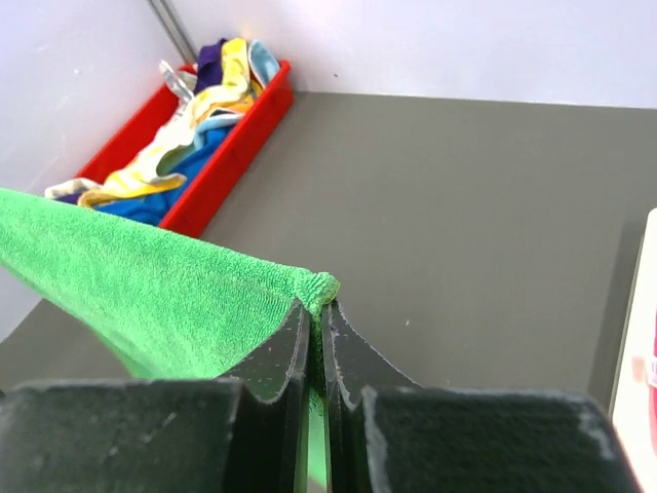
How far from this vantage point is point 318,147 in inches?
27.16

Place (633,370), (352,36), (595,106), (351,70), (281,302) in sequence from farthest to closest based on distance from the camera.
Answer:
1. (351,70)
2. (352,36)
3. (595,106)
4. (633,370)
5. (281,302)

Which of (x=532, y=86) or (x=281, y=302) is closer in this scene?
(x=281, y=302)

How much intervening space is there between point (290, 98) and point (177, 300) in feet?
2.184

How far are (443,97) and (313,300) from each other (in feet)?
2.077

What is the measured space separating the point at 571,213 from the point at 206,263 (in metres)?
0.459

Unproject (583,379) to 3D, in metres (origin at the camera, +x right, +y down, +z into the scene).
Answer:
(0.237, 0.120, 0.369)

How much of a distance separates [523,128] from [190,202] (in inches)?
19.61

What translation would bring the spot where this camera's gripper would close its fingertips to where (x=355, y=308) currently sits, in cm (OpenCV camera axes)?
(3.6, 5.0, 33.2)

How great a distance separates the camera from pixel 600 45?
50.5cm

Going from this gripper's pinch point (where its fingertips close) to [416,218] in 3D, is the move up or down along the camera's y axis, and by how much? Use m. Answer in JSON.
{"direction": "up", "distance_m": 0.062}

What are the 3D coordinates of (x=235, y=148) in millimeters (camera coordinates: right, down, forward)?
(-153, -167, 660)

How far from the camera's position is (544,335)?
402 millimetres

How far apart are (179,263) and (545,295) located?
1.273 ft

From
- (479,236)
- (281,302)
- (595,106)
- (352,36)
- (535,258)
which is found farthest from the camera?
(352,36)

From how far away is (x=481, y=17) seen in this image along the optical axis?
0.545 m

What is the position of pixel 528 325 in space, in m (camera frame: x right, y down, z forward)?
(0.206, 0.078, 0.413)

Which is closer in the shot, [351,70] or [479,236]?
[479,236]

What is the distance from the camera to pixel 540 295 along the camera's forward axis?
42.7 cm

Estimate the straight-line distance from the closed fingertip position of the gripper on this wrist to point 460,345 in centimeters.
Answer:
31.6

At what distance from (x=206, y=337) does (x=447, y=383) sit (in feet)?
0.962

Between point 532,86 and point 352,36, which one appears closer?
point 532,86

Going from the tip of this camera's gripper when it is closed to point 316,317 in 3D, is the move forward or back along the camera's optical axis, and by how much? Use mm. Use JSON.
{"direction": "back", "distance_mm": 31}

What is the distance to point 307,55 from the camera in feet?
2.413

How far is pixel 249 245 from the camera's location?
597 mm

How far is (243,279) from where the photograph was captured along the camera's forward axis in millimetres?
158

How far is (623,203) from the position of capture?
462 mm
